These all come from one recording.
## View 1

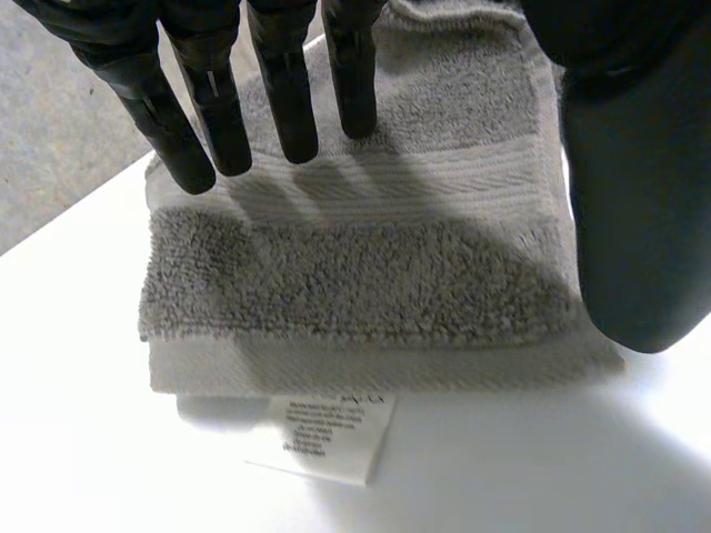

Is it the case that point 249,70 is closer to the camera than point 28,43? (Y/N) N
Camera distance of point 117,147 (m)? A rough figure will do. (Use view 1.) 0.59
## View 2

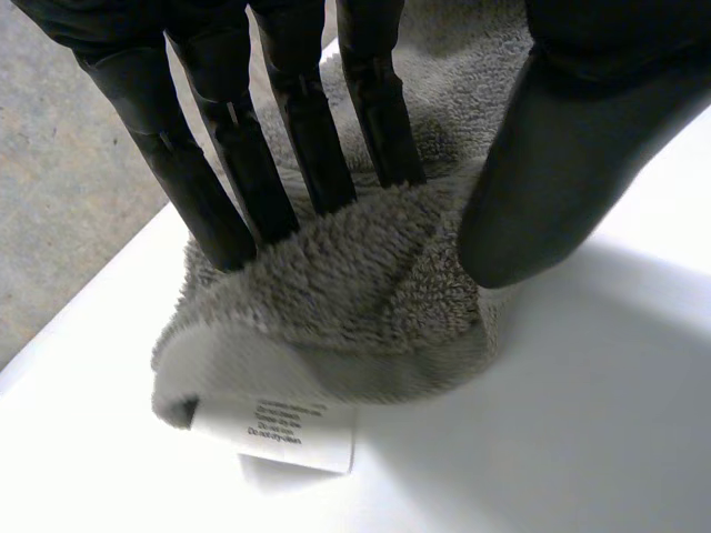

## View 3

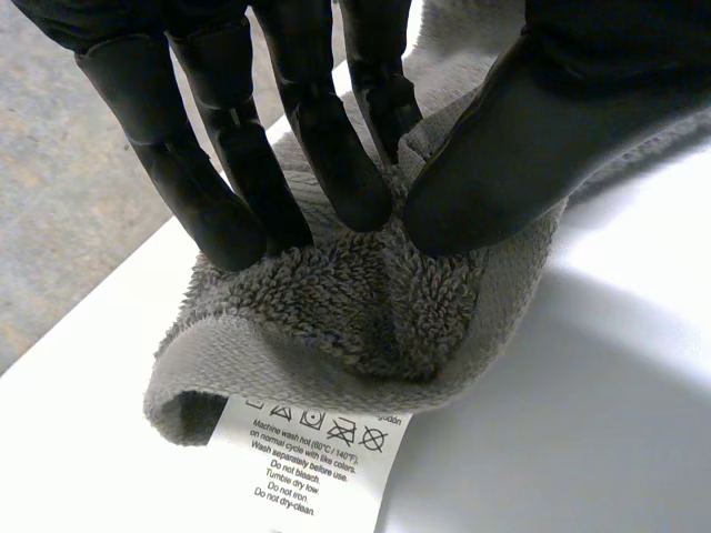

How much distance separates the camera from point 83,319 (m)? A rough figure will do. 0.48
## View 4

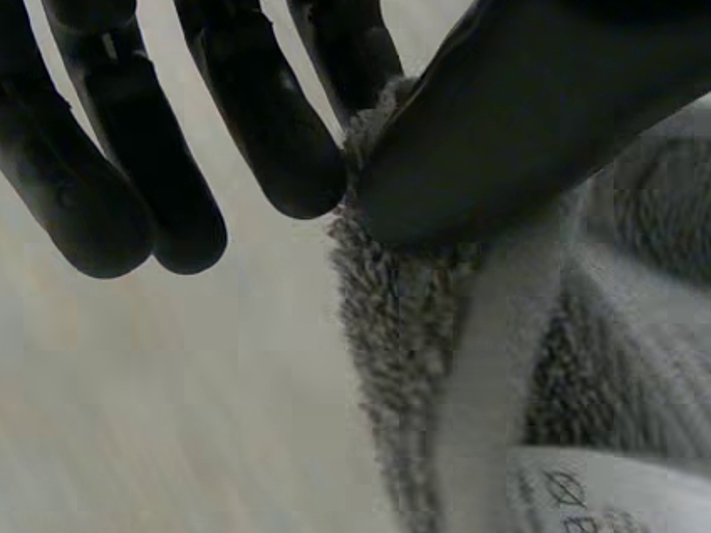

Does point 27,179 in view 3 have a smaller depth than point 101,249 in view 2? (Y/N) Y
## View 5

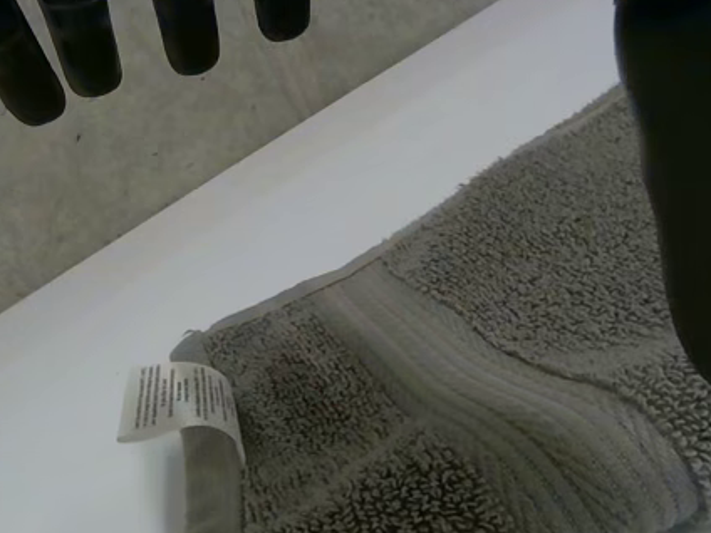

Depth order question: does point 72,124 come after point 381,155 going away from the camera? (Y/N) Y
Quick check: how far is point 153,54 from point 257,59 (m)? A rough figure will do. 0.10
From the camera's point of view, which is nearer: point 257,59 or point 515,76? point 515,76
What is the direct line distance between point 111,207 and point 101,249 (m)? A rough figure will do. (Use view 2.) 0.06
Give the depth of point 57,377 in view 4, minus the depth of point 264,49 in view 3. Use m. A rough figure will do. -0.08
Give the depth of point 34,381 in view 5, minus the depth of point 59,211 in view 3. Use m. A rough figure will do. -0.14
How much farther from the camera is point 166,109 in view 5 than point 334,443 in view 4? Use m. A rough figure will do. 0.09
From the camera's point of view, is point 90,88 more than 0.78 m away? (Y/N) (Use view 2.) N
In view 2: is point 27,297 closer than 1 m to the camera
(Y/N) Y
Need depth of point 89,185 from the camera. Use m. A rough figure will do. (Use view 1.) 0.60
